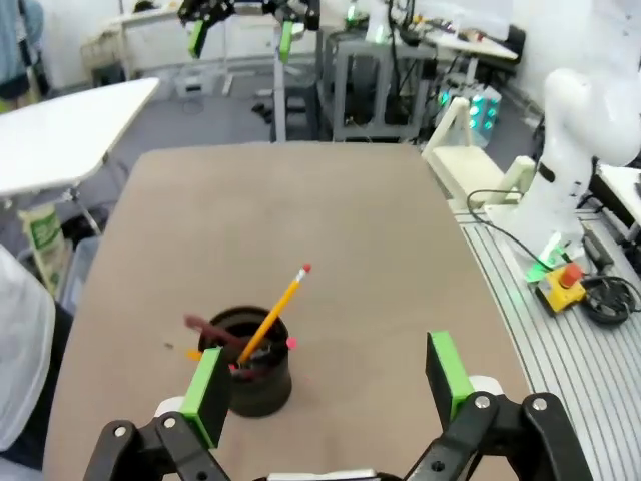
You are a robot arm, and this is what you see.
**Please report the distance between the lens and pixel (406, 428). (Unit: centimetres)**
It's about 35.9 cm away.

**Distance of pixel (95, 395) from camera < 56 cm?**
yes

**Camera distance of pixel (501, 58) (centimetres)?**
It's 248.9 cm away.

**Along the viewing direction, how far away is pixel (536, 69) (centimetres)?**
Somewhere near 286.7 cm.

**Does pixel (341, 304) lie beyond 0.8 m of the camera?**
no

